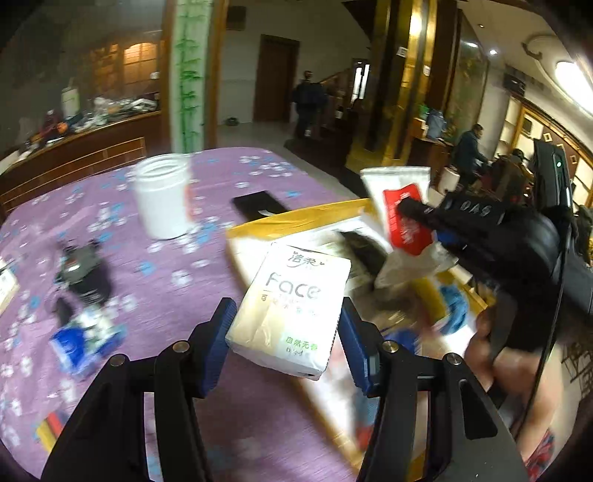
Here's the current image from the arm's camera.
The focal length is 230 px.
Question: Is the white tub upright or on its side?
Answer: upright

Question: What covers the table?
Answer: a purple cloth with a flower pattern

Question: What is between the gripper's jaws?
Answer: a pale packet of tissues

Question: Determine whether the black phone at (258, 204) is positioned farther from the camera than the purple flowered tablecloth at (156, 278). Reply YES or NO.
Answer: YES

